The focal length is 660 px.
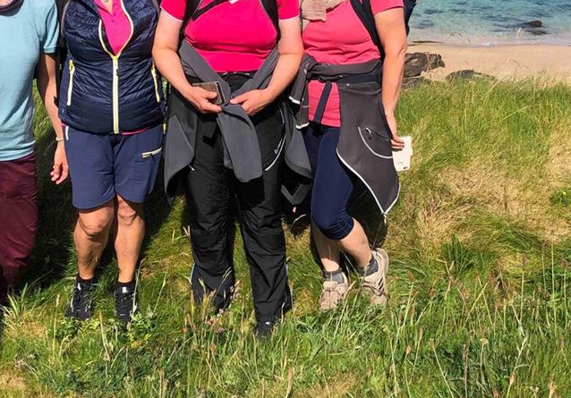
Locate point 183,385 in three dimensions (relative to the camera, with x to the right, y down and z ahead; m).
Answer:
(-0.50, 0.90, 3.28)

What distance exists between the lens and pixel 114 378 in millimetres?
3273

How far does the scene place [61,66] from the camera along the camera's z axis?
11.1 ft

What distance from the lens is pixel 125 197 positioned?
11.6 feet

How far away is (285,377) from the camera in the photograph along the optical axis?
3.32m

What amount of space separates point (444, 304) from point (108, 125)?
2.11m

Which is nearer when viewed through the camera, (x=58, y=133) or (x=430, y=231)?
(x=58, y=133)

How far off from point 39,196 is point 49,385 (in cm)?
165

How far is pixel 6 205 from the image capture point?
11.0 ft

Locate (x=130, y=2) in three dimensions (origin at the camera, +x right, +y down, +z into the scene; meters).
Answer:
(-0.79, -1.00, 3.25)

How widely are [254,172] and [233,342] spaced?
949 millimetres

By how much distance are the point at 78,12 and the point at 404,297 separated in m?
2.50

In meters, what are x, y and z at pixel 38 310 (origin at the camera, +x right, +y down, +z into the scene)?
(-1.41, 0.64, 3.78)

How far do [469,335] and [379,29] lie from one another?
1.63 m

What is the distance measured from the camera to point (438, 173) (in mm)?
5044

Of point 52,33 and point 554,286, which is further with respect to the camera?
point 554,286

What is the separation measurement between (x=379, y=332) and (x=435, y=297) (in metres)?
0.61

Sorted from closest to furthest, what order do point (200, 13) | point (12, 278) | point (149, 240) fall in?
point (200, 13) < point (12, 278) < point (149, 240)

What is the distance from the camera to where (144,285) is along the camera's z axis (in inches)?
164

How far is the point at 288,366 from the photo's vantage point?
3424 mm

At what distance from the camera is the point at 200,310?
3.83 m

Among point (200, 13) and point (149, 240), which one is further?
point (149, 240)

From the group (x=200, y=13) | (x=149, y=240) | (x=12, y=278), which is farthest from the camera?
(x=149, y=240)
